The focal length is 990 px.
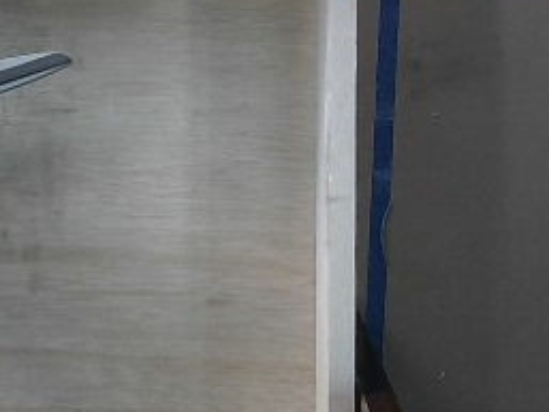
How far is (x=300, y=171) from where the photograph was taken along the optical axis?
15.18 inches

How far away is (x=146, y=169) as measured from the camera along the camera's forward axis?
0.383 metres

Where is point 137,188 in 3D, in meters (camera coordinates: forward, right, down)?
(0.383, -0.053, -0.007)

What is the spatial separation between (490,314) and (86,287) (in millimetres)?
226

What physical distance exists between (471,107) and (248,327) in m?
0.181

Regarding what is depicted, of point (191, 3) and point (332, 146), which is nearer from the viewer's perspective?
point (332, 146)

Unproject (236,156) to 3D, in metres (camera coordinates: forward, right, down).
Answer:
(0.384, -0.015, -0.019)

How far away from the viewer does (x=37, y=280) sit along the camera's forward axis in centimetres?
38.4

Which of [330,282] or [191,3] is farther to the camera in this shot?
[191,3]

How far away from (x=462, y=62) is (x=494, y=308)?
126 mm

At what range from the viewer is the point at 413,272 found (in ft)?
1.678

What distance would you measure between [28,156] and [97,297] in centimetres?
6.1

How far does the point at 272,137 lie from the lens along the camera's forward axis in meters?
0.384

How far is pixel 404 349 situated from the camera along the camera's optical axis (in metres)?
0.519

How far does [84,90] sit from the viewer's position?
0.380 metres

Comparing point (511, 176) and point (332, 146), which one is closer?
point (332, 146)

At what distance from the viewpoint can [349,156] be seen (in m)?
0.345

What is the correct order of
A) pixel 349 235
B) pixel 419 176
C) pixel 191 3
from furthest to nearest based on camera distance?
pixel 419 176 → pixel 191 3 → pixel 349 235

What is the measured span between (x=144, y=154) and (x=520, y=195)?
21.3cm

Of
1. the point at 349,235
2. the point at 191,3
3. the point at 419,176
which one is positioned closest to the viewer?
the point at 349,235

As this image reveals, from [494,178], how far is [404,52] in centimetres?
7.8

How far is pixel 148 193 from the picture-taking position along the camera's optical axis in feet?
1.259

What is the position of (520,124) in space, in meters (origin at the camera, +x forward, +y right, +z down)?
(0.500, 0.122, -0.041)
